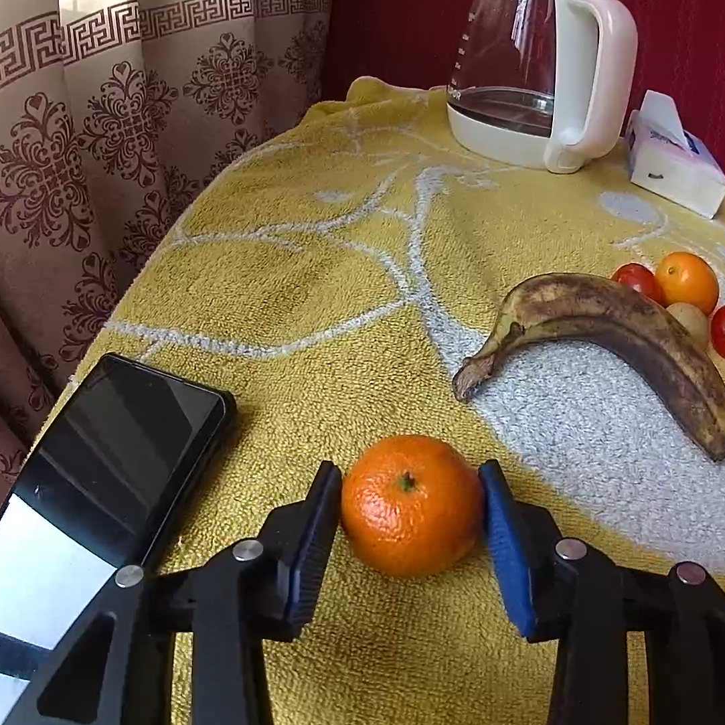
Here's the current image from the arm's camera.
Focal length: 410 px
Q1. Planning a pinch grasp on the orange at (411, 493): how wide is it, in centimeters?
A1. My estimate is 3.7 centimeters.

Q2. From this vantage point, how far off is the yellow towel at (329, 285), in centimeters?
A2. 18.9 centimeters or so.

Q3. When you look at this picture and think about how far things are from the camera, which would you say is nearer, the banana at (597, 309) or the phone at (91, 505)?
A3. Closer: the phone

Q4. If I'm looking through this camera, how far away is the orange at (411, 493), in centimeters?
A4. Estimated at 9.6 centimeters.

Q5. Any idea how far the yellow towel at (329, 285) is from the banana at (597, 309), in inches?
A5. Approximately 4.8 inches.

